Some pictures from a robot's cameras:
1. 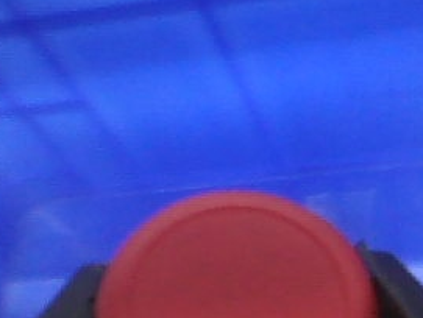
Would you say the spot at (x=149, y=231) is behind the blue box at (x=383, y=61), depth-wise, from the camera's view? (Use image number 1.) No
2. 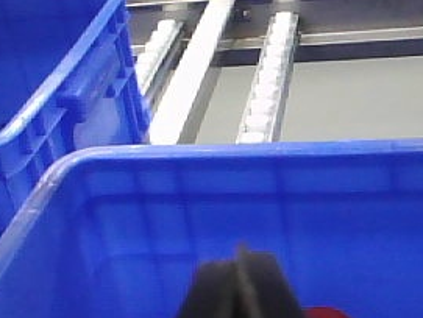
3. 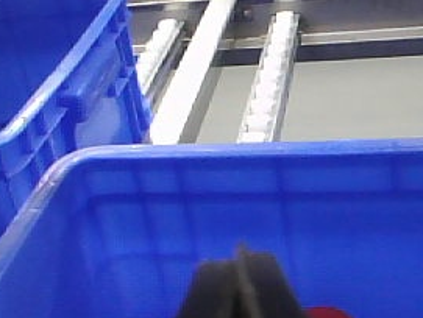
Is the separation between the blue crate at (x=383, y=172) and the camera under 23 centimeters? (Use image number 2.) No
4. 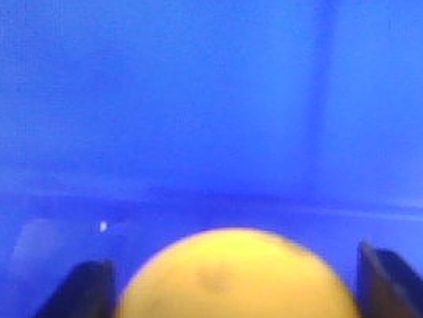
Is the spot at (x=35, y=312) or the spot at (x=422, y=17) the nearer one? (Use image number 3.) The spot at (x=35, y=312) is the nearer one.
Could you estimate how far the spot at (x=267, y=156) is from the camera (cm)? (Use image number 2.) 45.8 centimeters, roughly.
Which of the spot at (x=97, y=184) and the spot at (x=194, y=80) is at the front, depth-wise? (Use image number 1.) The spot at (x=194, y=80) is closest.
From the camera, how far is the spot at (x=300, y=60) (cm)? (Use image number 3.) Looks like 107.7 centimeters.
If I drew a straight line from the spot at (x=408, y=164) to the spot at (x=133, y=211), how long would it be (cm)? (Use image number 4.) ~7.1 centimeters
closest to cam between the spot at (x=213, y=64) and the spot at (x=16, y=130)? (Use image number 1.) The spot at (x=213, y=64) is nearer the lens.
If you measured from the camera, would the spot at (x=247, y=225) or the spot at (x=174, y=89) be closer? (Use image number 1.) Pretty sure it's the spot at (x=247, y=225).
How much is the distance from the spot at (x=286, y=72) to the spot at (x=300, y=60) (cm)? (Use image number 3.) Best guess: 16.0 centimeters.
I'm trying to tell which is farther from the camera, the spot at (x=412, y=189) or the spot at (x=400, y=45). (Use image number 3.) The spot at (x=400, y=45) is farther.
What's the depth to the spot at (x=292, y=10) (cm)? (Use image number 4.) Roughly 12.1 centimeters from the viewpoint.
